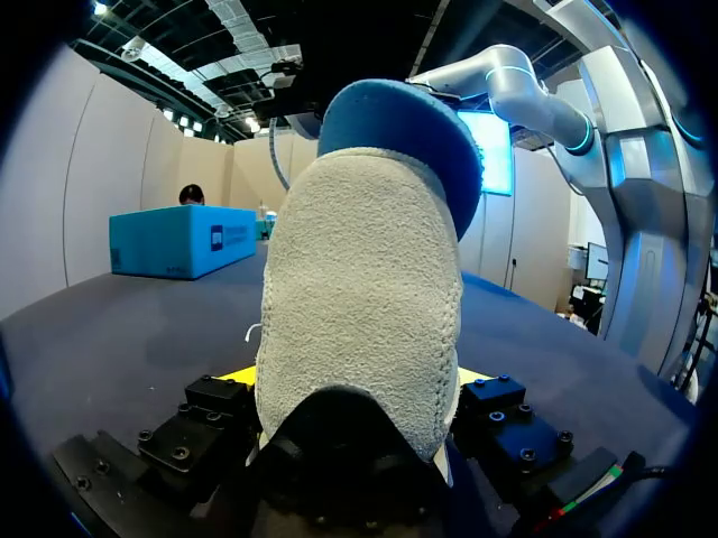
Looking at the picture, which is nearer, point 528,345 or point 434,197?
point 434,197

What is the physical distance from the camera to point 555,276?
202.5 centimetres

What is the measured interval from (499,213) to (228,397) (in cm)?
255.2

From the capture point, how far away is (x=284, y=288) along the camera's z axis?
7.0 cm

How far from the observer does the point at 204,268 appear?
0.409 m

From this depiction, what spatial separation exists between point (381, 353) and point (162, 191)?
2.509m

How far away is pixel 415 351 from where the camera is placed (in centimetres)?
6.2

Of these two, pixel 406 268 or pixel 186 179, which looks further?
pixel 186 179

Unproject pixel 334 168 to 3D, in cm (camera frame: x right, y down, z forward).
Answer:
(-0.7, -3.5, 7.2)

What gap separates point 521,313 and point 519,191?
2382 mm

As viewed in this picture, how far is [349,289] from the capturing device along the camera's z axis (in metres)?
0.066

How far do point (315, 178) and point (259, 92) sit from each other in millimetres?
5631

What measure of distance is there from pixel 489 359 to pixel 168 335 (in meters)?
0.314

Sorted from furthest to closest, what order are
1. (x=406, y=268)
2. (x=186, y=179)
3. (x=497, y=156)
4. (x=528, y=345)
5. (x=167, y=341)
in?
(x=186, y=179), (x=497, y=156), (x=528, y=345), (x=167, y=341), (x=406, y=268)

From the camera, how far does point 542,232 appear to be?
1.975 metres

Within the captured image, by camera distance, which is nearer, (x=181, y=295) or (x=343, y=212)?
(x=343, y=212)

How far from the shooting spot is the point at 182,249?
1.162 ft

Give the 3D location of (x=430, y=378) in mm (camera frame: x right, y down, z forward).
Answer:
(21, 30, 62)

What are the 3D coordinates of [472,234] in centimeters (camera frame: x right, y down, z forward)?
(113.3, -38.7, 210.9)

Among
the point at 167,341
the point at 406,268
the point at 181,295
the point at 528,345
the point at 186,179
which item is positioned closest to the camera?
the point at 406,268

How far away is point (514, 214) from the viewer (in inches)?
78.96

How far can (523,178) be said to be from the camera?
191.3cm

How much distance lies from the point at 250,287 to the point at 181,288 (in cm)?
12.8
